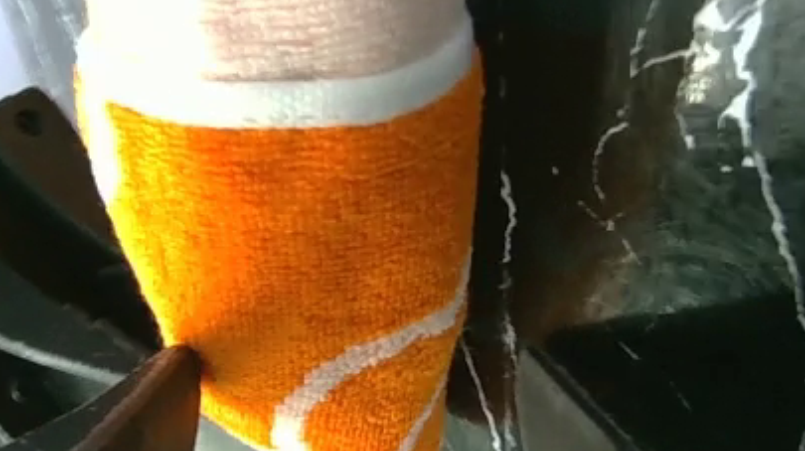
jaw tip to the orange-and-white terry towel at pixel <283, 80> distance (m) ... 0.063
